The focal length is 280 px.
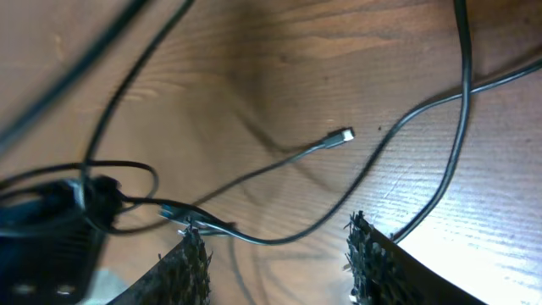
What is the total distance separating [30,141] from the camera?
691 millimetres

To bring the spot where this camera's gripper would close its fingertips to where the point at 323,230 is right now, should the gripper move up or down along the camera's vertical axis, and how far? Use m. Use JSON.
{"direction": "down", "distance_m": 0.040}

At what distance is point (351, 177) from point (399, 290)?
0.17 metres

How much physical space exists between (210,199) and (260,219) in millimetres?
93

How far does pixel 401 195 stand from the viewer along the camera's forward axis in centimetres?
20.4

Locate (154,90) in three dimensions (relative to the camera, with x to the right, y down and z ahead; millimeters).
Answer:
(-176, -94, 424)

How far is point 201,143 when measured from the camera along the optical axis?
1.197ft

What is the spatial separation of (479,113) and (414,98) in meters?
0.04

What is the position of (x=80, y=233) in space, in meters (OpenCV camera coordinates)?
(-0.104, 0.045, 0.150)

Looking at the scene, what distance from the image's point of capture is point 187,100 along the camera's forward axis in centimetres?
36.9

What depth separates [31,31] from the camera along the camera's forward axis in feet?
2.26

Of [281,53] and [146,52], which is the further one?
[146,52]

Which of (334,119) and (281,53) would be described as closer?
(334,119)

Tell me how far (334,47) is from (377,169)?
4.01 inches

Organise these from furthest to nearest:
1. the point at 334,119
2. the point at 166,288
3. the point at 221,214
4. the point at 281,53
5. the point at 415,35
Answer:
1. the point at 221,214
2. the point at 281,53
3. the point at 334,119
4. the point at 415,35
5. the point at 166,288

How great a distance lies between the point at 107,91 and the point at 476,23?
596mm

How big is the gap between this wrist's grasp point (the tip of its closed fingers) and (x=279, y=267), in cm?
23.2

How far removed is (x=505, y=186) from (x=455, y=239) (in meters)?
0.05

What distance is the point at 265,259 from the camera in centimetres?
32.0

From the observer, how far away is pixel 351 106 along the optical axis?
0.22 meters

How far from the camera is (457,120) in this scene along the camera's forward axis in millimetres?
173

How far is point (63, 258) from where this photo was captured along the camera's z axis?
0.15 metres

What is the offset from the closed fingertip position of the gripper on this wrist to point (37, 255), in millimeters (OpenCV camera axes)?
(-120, 19, 47)

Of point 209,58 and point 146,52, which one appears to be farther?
point 146,52

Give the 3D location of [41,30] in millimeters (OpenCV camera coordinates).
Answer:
(-586, -311, 704)

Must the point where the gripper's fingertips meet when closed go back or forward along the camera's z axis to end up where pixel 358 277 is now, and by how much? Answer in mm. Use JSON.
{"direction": "back", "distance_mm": 24}

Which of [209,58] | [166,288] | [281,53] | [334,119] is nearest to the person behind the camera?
[166,288]
